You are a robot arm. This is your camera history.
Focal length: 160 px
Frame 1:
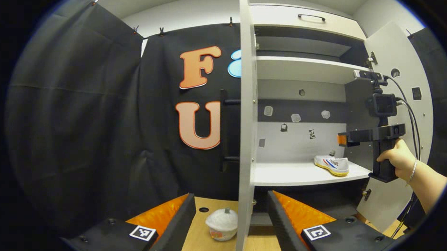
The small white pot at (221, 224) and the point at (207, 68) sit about 0.908 m from each other.
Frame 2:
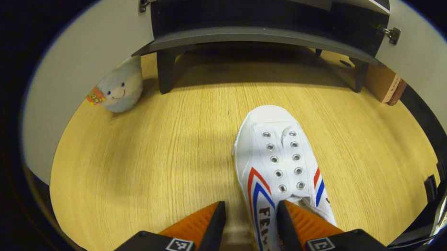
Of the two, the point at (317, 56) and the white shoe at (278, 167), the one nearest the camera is the white shoe at (278, 167).
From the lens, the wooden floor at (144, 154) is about 0.196 m away.
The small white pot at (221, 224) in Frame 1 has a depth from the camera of 0.505 m.
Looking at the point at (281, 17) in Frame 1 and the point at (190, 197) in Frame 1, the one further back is the point at (281, 17) in Frame 1.
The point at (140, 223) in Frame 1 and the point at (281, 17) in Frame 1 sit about 0.676 m from each other.
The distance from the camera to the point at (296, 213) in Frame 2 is 0.098 m.
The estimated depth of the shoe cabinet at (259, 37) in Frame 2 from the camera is 0.190 m.
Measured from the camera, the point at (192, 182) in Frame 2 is 0.167 m away.
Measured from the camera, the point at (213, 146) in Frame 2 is 0.196 m away.
